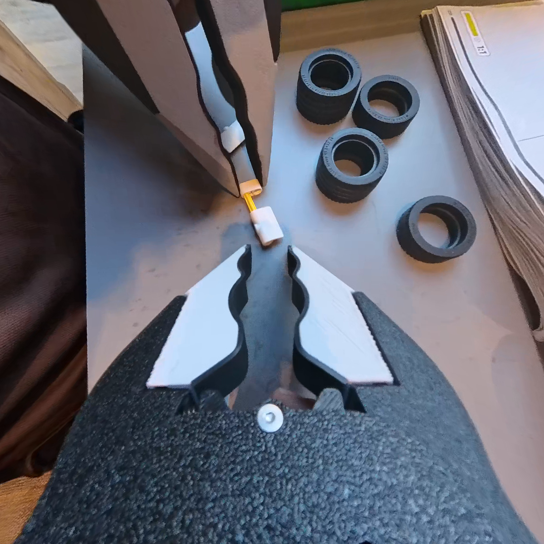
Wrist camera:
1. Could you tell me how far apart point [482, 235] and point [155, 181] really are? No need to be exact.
~0.23 metres
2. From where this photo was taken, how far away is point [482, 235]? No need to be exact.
~0.16 metres
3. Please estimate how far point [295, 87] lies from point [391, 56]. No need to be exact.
~0.08 metres
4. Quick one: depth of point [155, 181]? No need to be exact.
~0.17 metres
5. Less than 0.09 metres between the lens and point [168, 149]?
No
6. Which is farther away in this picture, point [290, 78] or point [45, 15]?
Point [45, 15]
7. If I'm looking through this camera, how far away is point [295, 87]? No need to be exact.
~0.18 metres
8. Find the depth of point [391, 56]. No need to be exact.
~0.19 metres
